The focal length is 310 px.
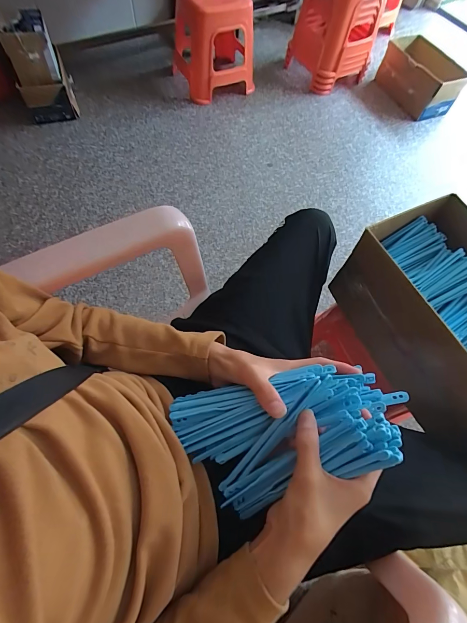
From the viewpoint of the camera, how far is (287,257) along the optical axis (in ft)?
1.634

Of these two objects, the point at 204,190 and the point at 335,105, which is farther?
the point at 335,105

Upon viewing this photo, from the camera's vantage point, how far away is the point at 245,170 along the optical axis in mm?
1251

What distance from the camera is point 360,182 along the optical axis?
126.9 cm

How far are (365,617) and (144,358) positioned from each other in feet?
1.374

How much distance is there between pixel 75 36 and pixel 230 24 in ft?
2.534

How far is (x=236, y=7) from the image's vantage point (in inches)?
45.29

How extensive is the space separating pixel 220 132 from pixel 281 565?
145.8cm

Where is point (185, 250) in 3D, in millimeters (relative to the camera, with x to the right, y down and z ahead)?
(-64, -82, 420)

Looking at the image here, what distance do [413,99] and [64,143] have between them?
154.5cm

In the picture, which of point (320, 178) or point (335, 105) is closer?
point (320, 178)

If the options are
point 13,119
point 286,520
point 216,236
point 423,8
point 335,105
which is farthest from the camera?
point 423,8

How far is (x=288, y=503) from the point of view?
0.799 ft

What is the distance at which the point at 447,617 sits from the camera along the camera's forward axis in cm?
24.3

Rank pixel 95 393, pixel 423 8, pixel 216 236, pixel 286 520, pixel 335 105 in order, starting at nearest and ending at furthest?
pixel 286 520
pixel 95 393
pixel 216 236
pixel 335 105
pixel 423 8

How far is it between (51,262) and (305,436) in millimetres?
321

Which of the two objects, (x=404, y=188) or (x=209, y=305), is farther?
(x=404, y=188)

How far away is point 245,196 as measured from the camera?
46.97 inches

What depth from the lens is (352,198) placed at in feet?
4.050

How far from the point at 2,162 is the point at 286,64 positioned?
1368 millimetres

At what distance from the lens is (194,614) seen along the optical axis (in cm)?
24.2

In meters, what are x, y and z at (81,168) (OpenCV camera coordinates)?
(-0.571, -0.535, 1.162)

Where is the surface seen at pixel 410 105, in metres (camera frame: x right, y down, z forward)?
(0.831, -0.965, 1.466)
